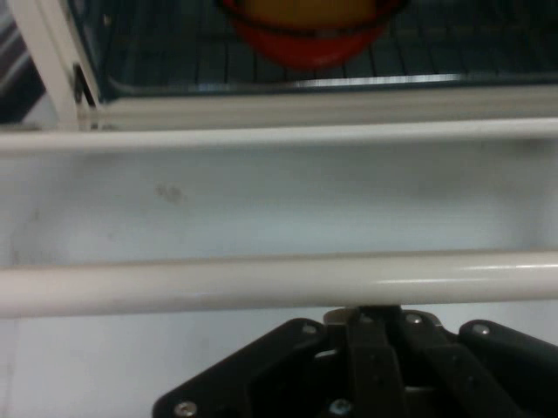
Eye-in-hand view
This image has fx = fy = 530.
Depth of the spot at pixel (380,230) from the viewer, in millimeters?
377 millimeters

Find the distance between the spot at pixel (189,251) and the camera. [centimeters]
37.0 centimeters

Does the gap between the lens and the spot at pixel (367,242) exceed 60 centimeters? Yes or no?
No

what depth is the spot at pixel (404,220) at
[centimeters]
38.2 centimeters

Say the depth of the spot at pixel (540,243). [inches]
14.5 inches

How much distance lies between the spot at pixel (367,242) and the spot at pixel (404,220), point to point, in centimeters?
3.4 centimeters

